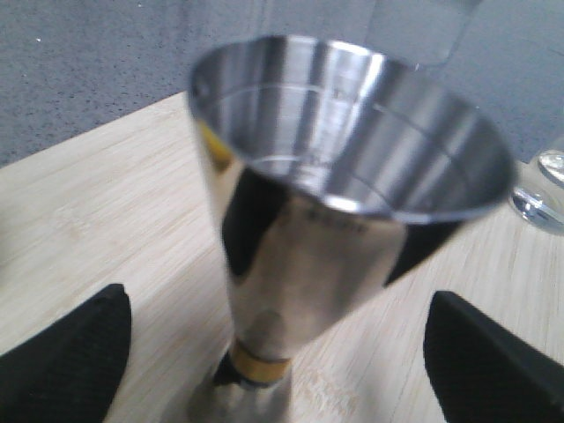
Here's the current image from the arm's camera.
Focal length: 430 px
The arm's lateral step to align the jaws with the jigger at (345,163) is 12 millimeters to the right.
